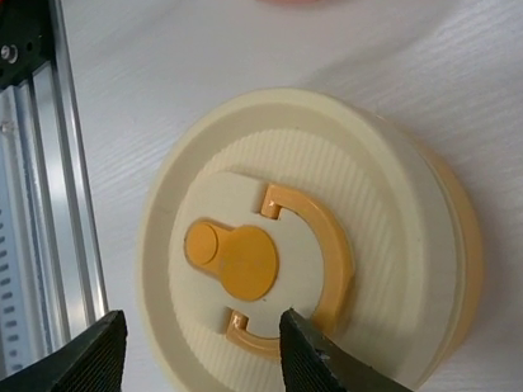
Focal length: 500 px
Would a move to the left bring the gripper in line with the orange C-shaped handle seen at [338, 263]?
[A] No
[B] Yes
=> [A] No
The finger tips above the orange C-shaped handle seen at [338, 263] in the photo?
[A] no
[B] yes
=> [A] no
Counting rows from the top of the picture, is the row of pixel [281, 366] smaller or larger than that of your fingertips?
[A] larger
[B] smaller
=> [A] larger
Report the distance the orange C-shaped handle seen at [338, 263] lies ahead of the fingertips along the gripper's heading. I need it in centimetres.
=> 1.0 cm
